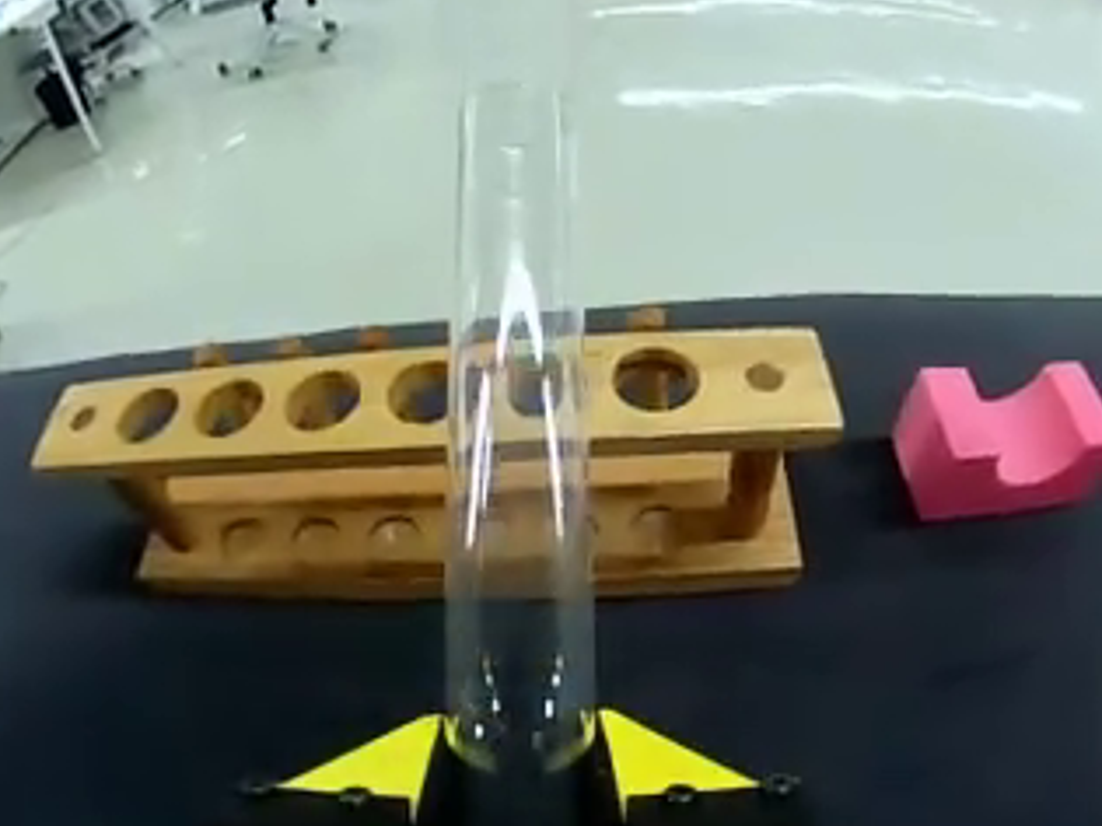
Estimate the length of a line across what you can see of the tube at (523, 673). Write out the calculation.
Physical size ≈ 1.9 cm
Edges: (449, 673), (592, 673)
Size in pixels = 592 - 449 = 143 px
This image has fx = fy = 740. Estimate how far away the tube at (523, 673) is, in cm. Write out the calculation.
Distance = focal length * physical size / size in pixels = 740 * 1.9 / 143 = 9.8 cm
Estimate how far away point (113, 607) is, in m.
0.26
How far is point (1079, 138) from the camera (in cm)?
194.8
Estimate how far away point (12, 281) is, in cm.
202.1
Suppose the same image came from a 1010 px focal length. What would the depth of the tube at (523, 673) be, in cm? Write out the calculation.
Distance = focal length * physical size / size in pixels = 1010 * 1.9 / 143 = 13.4 cm
